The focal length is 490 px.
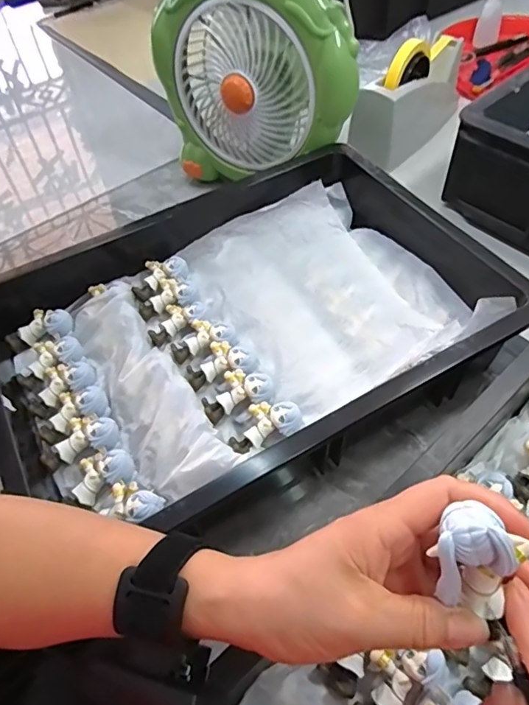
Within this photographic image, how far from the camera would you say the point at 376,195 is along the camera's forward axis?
58.8cm

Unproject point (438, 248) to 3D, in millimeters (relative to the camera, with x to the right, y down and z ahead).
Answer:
(195, -116, 552)

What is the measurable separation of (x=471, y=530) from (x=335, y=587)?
0.06 metres

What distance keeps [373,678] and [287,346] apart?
0.890 feet

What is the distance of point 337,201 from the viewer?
58.6 centimetres

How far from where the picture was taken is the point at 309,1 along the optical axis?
1.562 feet

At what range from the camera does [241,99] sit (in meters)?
0.56

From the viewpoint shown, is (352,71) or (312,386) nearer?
(312,386)

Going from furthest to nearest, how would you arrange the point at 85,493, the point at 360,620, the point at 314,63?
the point at 314,63 → the point at 85,493 → the point at 360,620

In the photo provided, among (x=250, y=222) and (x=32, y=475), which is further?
(x=250, y=222)

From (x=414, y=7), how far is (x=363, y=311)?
0.75 m

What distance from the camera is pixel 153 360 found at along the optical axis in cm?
45.1

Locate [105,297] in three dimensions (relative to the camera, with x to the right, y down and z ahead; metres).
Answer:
(-0.166, -0.057, 0.509)

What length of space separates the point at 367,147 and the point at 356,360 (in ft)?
1.22

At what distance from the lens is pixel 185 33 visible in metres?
0.57

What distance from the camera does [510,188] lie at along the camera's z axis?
0.55 metres

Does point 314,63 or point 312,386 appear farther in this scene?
point 314,63

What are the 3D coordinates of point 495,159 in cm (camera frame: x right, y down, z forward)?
(25.3, -21.1, 54.2)

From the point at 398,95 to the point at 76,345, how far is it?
500 mm

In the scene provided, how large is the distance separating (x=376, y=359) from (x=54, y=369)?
0.30m

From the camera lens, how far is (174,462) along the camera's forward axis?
390 millimetres

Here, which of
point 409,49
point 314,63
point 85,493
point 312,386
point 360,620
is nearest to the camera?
point 360,620

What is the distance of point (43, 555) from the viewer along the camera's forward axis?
25.5 centimetres
